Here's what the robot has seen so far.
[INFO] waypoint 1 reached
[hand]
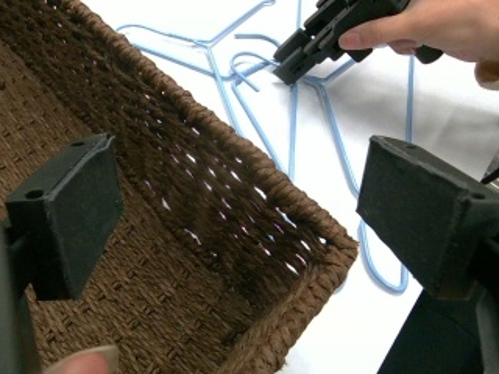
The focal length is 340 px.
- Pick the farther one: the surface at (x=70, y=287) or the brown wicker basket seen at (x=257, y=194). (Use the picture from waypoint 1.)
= brown wicker basket seen at (x=257, y=194)
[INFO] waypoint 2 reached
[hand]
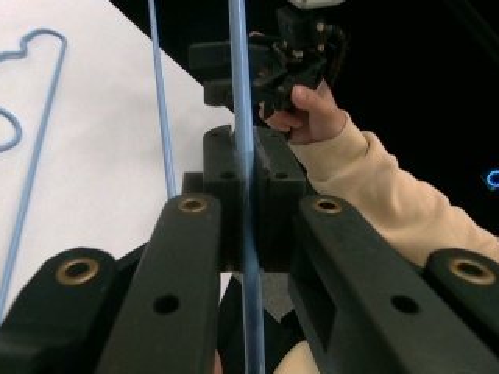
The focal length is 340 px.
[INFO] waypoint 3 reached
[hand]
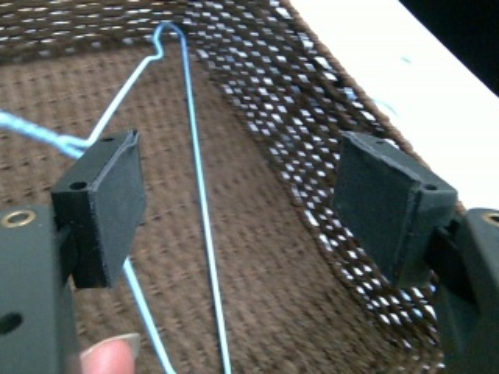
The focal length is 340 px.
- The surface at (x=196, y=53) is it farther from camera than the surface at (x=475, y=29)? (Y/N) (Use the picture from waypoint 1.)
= Y
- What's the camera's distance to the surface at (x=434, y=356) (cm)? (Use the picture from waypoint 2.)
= 4.7
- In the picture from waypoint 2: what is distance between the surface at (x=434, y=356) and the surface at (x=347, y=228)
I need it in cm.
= 3.1
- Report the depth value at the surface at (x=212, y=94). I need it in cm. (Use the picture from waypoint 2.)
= 29.8
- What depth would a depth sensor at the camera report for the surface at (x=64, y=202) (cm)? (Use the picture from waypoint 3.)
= 7.4
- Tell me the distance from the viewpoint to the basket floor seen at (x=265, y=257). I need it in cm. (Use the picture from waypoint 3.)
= 26.9
